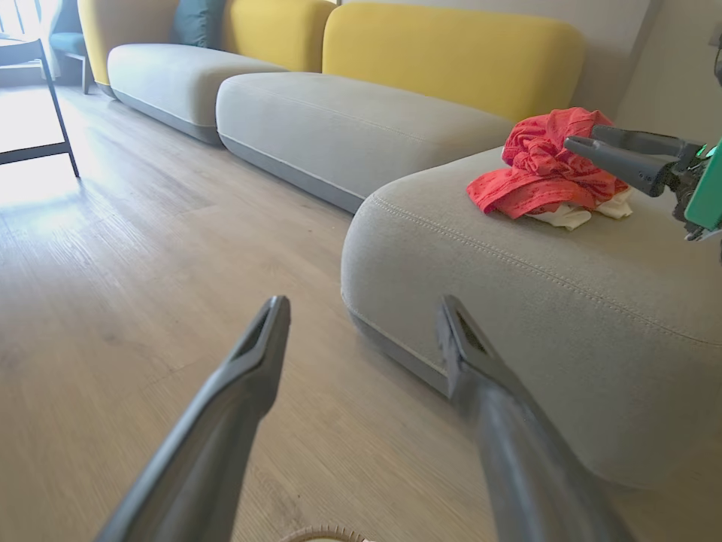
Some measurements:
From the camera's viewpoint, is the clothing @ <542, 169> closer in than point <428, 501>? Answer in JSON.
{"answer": true}

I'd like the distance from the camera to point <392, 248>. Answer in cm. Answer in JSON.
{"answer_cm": 57.4}

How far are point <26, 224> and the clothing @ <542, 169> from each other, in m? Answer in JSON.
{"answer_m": 1.295}

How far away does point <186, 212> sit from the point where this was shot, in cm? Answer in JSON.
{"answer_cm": 116.8}

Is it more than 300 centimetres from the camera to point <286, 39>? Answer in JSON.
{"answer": false}

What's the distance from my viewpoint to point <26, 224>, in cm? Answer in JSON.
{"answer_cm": 102.2}

